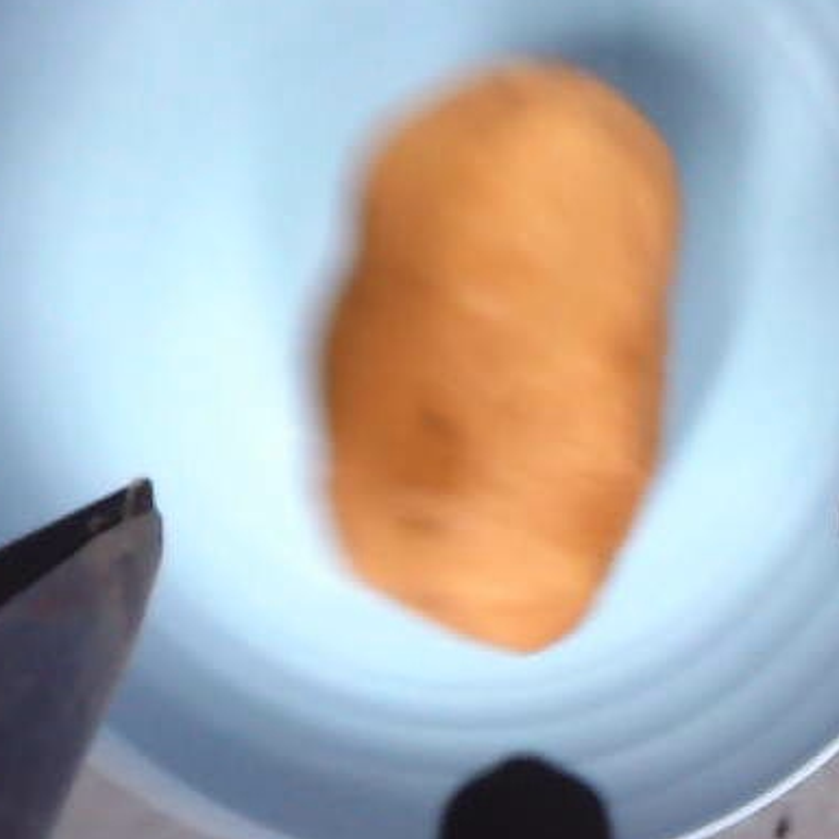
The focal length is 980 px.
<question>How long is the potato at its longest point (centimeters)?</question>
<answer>9.3 centimetres.</answer>
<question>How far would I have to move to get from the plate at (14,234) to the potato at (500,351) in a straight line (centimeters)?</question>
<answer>10.5 centimetres.</answer>
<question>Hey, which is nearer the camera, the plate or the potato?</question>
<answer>The potato.</answer>
